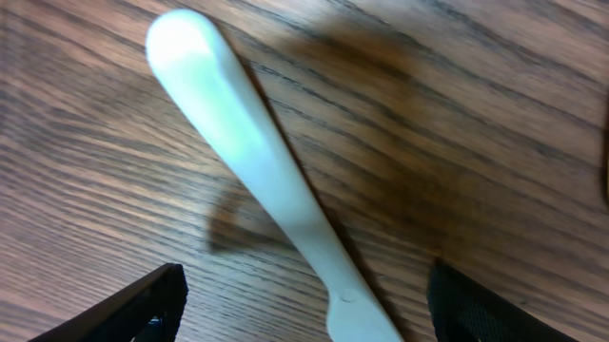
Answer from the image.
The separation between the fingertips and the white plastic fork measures 70 millimetres.
